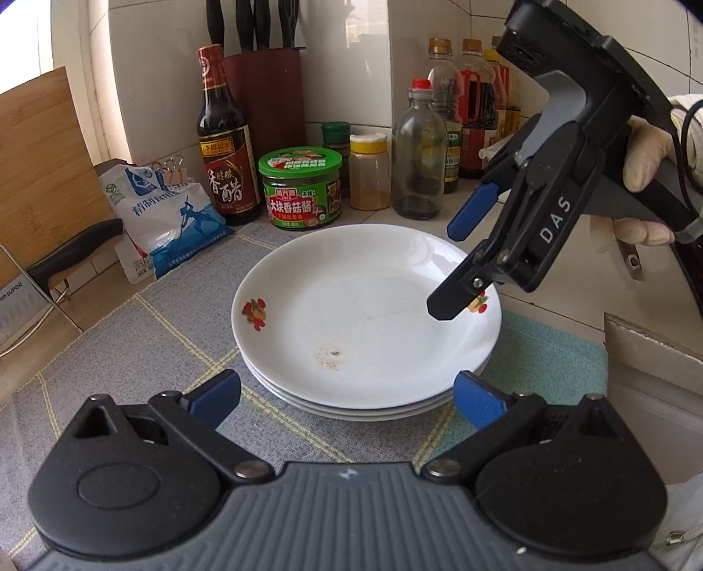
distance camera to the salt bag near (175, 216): 33.4 cm
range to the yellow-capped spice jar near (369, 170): 39.6 cm
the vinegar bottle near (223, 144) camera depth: 34.6 cm
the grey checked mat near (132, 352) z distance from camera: 24.3 cm
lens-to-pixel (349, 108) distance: 41.4 cm
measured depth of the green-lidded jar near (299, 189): 35.6 cm
